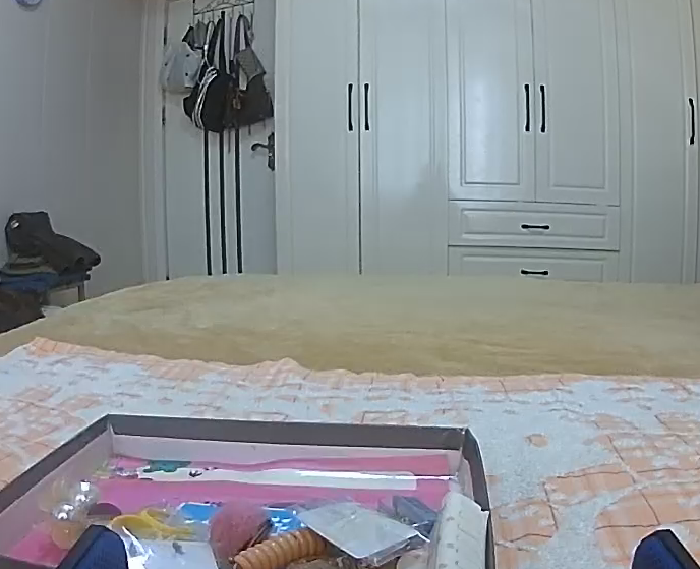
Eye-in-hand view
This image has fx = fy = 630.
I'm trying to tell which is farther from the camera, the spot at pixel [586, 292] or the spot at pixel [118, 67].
the spot at pixel [118, 67]
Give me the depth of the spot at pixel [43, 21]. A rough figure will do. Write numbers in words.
eight feet
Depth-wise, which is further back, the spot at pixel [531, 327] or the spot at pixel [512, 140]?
the spot at pixel [512, 140]
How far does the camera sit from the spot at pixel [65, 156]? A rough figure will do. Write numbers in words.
nine feet
